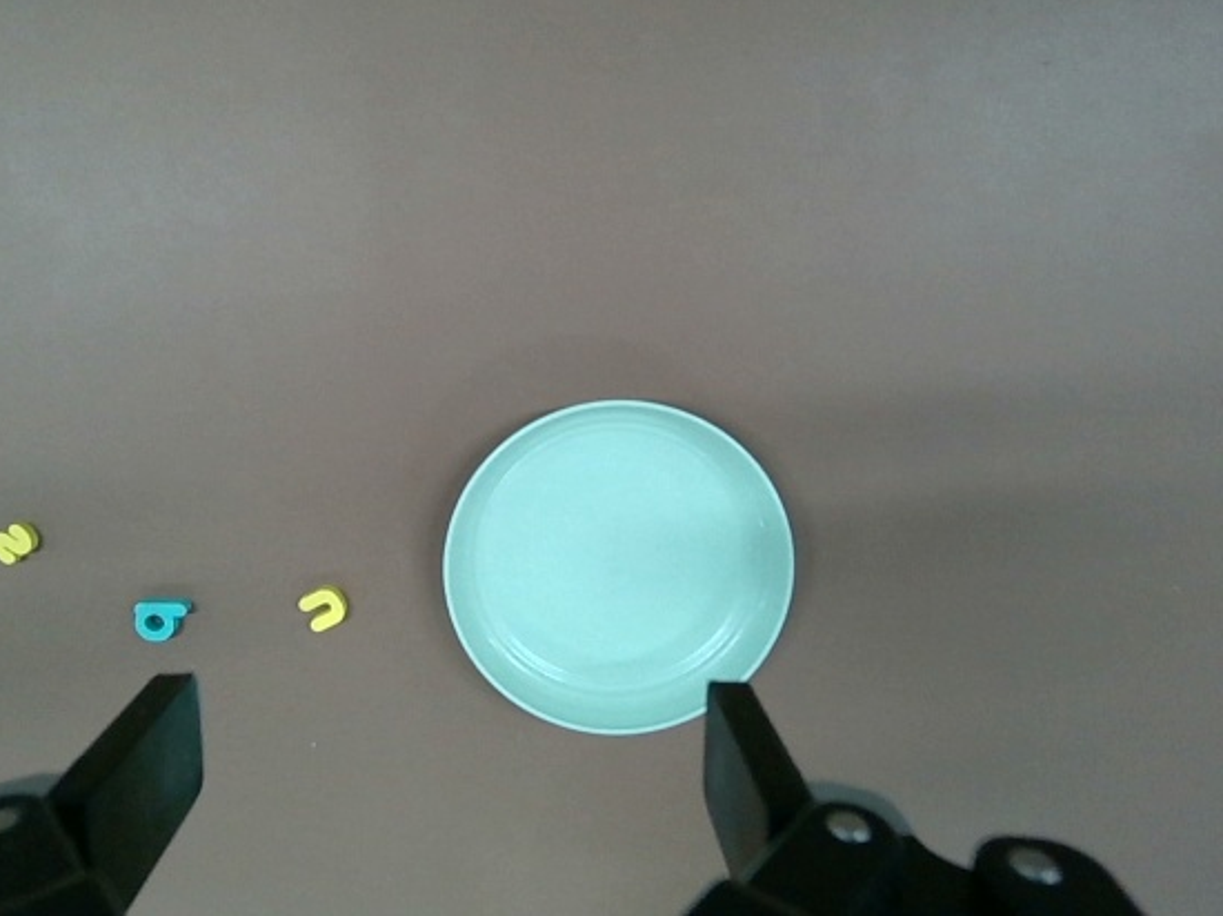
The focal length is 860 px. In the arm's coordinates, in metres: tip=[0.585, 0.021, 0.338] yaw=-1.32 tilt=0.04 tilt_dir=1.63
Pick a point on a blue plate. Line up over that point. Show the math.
Blue plate: pixel (617, 561)
Going straight down, the gripper lands at: (512, 424)
Gap right in the picture ≈ 0.060 m
Gap up in the picture ≈ -0.081 m
Picture right, in the arm's axes = (cos(yaw), sin(yaw)) = (cos(-1.32), sin(-1.32)) = (0.248, -0.969)
Picture up, in the arm's axes = (-sin(yaw), cos(yaw)) = (0.969, 0.248)
Move = gap right × picture right + gap up × picture up = 0.060 × (0.248, -0.969) + (-0.081) × (0.969, 0.248) = (-0.064, -0.078) m
Target = tip + move = (0.585, 0.021) + (-0.064, -0.078) = (0.521, -0.057) m
Length of the move = √((-0.064)² + (-0.078)²) = 0.101 m
Already lined up (within 0.02 m)? 0.101 ≥ 0.02, so no
